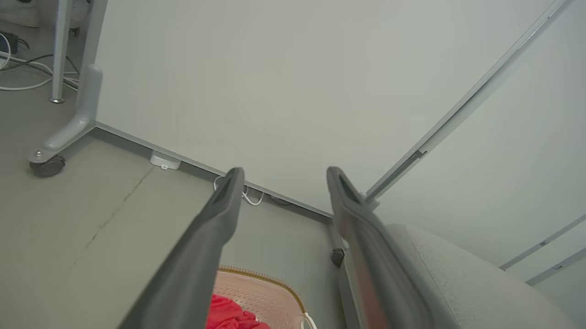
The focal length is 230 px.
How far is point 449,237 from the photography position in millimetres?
1068

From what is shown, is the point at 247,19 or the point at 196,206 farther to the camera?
the point at 196,206

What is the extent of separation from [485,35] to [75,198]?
1.148 meters

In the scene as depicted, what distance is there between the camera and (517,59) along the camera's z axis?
625 millimetres

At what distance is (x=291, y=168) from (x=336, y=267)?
0.414 m

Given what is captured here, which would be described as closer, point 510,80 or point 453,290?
point 453,290

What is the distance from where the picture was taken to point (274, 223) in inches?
32.63

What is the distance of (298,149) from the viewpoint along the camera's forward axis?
2.443 feet

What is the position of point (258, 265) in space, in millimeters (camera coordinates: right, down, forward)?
(-101, 321, 664)

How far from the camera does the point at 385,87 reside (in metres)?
0.652

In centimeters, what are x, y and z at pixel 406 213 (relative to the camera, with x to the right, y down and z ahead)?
(49.7, 23.9, 97.2)

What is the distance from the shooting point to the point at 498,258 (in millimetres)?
1193

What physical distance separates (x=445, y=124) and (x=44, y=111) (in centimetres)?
128.7

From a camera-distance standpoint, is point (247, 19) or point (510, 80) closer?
point (247, 19)

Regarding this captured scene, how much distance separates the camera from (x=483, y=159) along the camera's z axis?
819 millimetres

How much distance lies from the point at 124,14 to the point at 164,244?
1.844 ft

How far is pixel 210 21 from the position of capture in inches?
20.58

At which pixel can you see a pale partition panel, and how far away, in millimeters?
(293, 91), 634 millimeters
